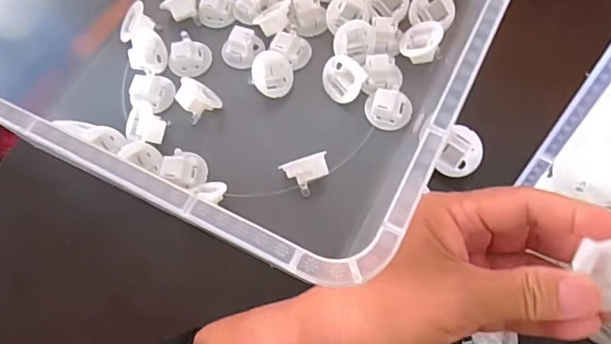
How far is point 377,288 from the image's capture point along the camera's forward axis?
0.209 meters

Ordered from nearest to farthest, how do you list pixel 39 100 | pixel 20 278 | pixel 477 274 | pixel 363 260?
pixel 363 260, pixel 477 274, pixel 20 278, pixel 39 100

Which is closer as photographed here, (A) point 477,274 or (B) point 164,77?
(A) point 477,274

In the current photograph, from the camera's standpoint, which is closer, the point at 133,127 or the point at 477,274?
the point at 477,274

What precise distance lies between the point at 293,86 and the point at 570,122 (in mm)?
199

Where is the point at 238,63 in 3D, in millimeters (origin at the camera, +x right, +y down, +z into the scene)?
(-51, -82, 385)

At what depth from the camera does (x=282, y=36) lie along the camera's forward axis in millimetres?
379

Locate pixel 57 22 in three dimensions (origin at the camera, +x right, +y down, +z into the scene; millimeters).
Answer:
(-204, -122, 417)

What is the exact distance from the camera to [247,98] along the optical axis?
1.242ft

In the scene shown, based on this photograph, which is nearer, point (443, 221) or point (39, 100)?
point (443, 221)

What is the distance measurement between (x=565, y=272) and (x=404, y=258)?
0.217 ft

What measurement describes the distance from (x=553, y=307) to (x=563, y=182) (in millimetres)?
87

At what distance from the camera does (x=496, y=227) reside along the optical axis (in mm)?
228

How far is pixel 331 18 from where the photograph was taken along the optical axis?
384 millimetres

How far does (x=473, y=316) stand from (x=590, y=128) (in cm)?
13.2

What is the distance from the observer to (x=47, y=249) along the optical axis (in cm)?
34.7

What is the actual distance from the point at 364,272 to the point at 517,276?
7.7 cm

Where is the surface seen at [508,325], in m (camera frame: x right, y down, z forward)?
(0.094, 0.071, 0.235)

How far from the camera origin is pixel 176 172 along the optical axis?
0.337 meters

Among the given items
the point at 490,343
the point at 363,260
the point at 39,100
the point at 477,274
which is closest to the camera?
the point at 363,260

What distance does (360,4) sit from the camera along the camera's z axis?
390 millimetres

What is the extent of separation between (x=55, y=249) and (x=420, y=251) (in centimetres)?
25.8

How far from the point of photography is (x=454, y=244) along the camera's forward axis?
0.223m
